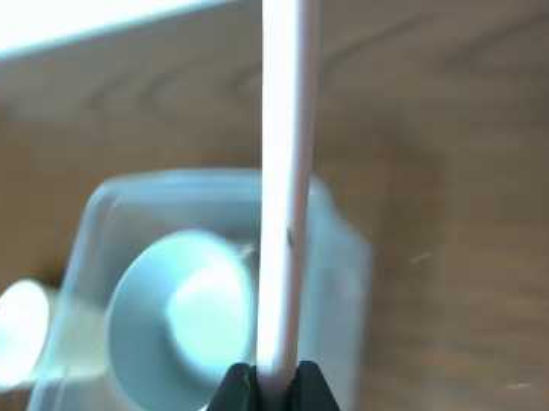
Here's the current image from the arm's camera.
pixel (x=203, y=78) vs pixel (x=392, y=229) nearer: pixel (x=392, y=229)
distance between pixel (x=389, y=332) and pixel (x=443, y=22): 22.1 centimeters
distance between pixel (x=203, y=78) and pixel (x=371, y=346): 29.3 centimeters
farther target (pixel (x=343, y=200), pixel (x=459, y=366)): pixel (x=343, y=200)
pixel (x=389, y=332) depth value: 30.4 centimeters
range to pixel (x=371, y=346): 30.7 centimeters
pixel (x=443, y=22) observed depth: 35.6 centimeters
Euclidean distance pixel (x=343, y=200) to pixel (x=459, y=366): 13.3 centimeters
